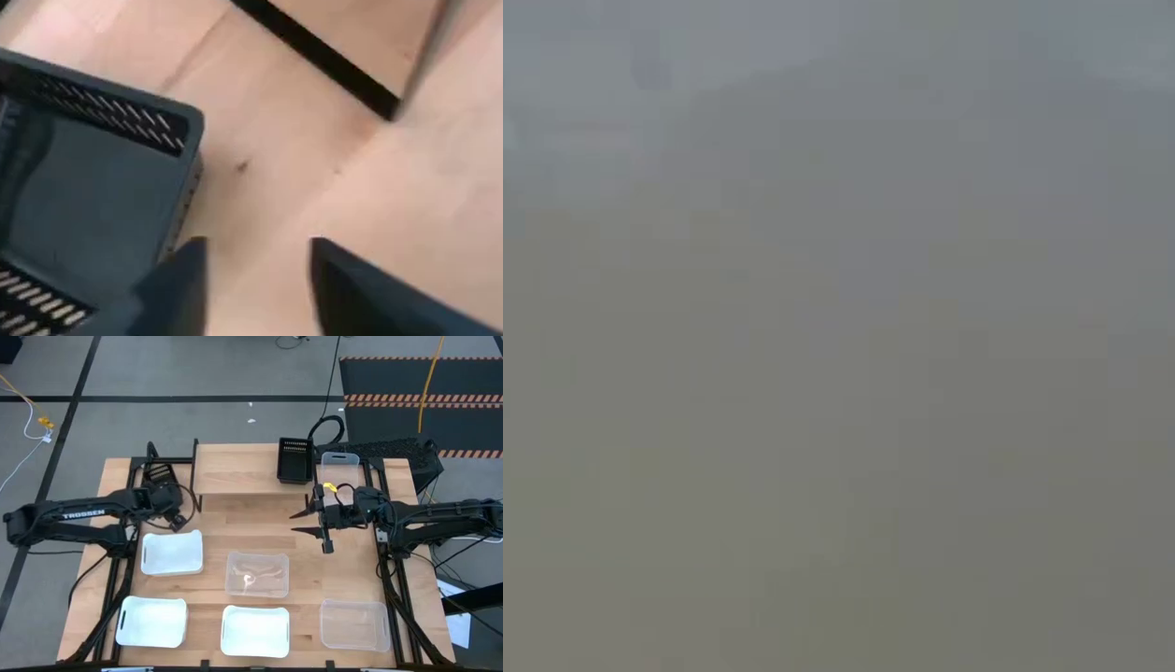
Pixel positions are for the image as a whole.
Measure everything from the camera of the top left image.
### What distance lies between the black basket at pixel column 9, row 190 and the tips of the gripper? Tell me briefly.
6.9 inches.

